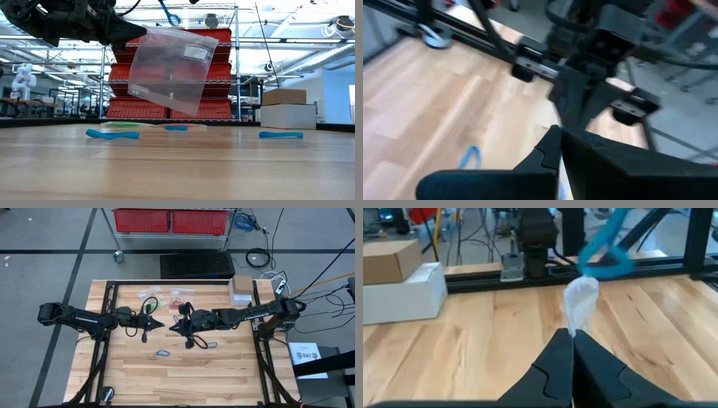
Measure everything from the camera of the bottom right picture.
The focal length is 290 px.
depth reading for pixel (695, 344) (inches) = 17.0
pixel (695, 344) ↔ pixel (457, 306) distance (inches) = 17.3
farther from camera (pixel (457, 306) vs pixel (407, 335)) = pixel (457, 306)
measured distance pixel (490, 376) to pixel (470, 271) (inches) = 15.2
farther from viewpoint pixel (578, 353) vs pixel (470, 271) = pixel (470, 271)
pixel (468, 354) depth value (inches) = 17.8
camera depth of pixel (490, 376) (inches) = 15.9
